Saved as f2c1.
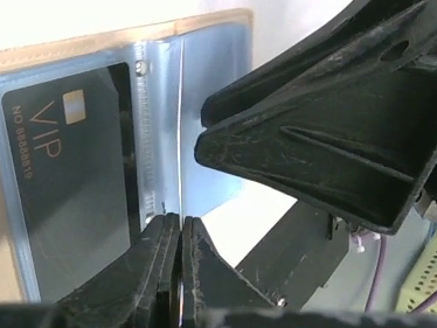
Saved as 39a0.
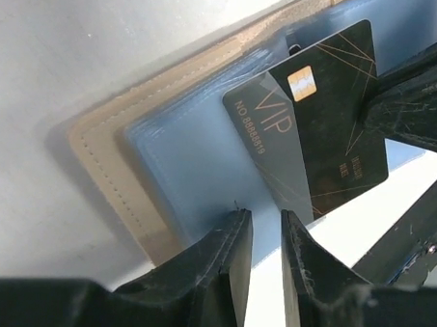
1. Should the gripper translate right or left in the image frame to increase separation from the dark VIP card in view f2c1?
right
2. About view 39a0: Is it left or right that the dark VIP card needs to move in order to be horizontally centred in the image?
left
